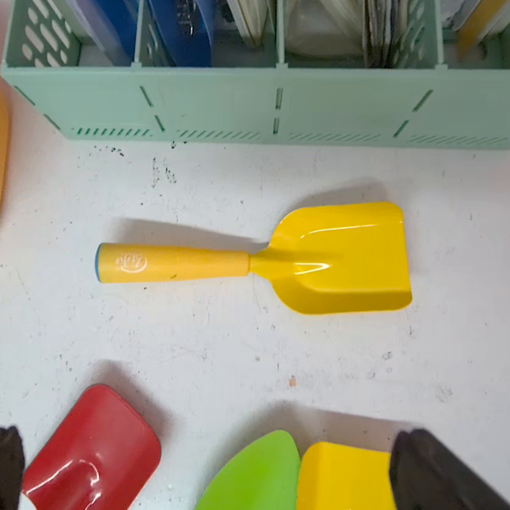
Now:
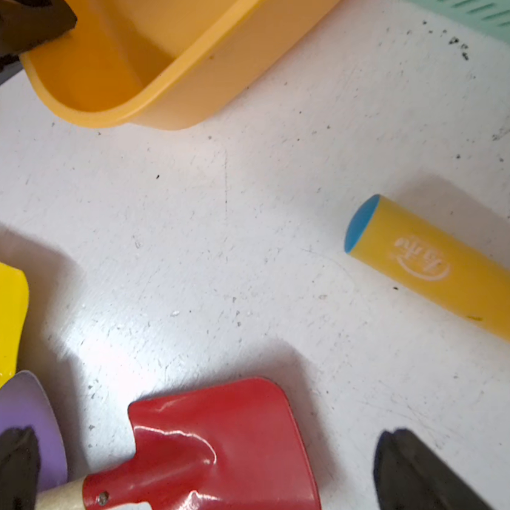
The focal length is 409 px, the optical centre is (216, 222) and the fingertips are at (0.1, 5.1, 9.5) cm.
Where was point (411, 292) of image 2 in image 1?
[153, 285]
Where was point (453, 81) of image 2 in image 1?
[122, 168]
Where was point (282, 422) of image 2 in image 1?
[120, 408]
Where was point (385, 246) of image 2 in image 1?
[113, 266]
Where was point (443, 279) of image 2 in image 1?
[147, 266]
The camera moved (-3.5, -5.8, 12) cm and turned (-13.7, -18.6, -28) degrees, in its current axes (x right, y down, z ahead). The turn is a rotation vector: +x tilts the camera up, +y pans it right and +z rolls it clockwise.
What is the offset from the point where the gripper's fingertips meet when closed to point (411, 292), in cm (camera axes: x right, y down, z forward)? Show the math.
Match in image 1: (153, 285)
Lens distortion: small
With the camera's turn undone = (153, 285) rotated by (13.7, 18.6, 28) degrees = (284, 185)
Disparity in x = 284 − 411 = -127 px
Pixels from centre = 284 − 216 = 68 px
Depth = (focal length × move right − pixels from centre × move ahead) / disparity = (409 × (-3.5) − 68 × 12) / (-127) = (-1431.5 − 816) / (-127) = -2247.5 / (-127) = 17.7 cm
Right of the camera ≈ 8.5 cm
Down from the camera ≈ 2.8 cm
Offset = (right, down, depth) − fingertips = (8.5, 2.8, 17.7) − (0.1, 5.1, 9.5) = (8.4, -2.3, 8.2) cm
If I closed now, would that point be between the fingertips? no
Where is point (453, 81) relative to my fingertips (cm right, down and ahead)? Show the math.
Match in image 1: (122, 168)
Lens distortion: small
With the camera's turn undone = (122, 168) rotated by (13.7, 18.6, 28) degrees = (313, 59)
Disparity in x = 313 − 453 = -140 px
Pixels from centre = 313 − 216 = 97 px
Depth = (focal length × move right − pixels from centre × move ahead) / disparity = (409 × (-3.5) − 97 × 12) / (-140) = (-1431.5 − 1164) / (-140) = -2595.5 / (-140) = 18.5 cm
Right of the camera ≈ 10.8 cm
Down from the camera ≈ -6.0 cm
Offset = (right, down, depth) − fingertips = (10.8, -6.0, 18.5) − (0.1, 5.1, 9.5) = (10.7, -11.1, 9.0) cm
If I closed now, would that point be between the fingertips? no
